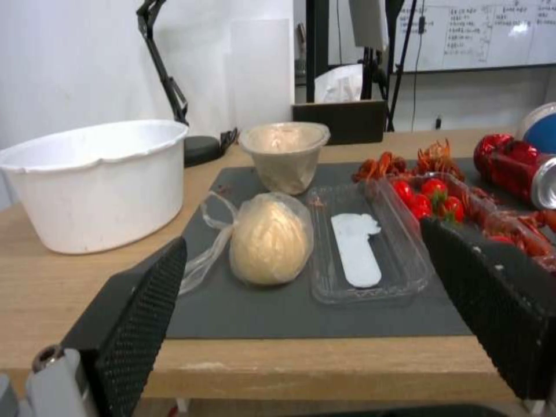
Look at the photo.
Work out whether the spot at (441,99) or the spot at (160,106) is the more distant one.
The spot at (441,99).

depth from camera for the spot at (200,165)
63.7 cm.

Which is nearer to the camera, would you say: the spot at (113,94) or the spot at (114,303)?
The spot at (114,303).

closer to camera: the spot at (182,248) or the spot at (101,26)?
The spot at (182,248).

